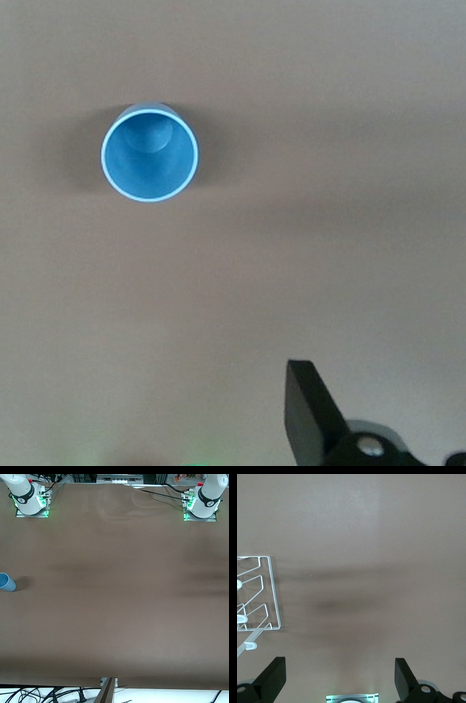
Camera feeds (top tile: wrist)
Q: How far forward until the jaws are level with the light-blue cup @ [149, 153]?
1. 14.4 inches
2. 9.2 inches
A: 1
